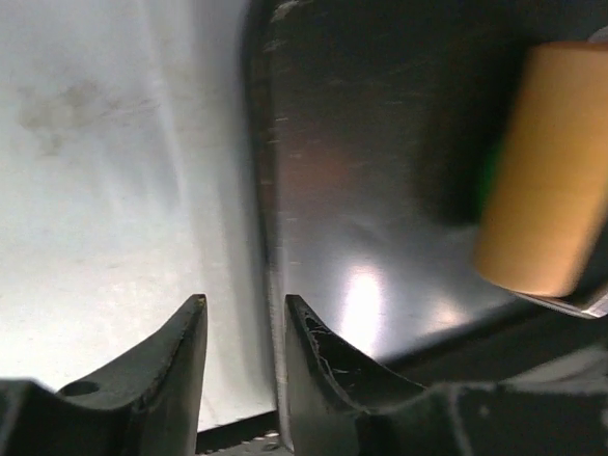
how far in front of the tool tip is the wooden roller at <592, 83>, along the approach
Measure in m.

The wooden roller at <592, 83>: 0.059m.

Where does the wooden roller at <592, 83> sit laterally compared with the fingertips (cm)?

12.0cm right to line up with the wooden roller at <592, 83>.

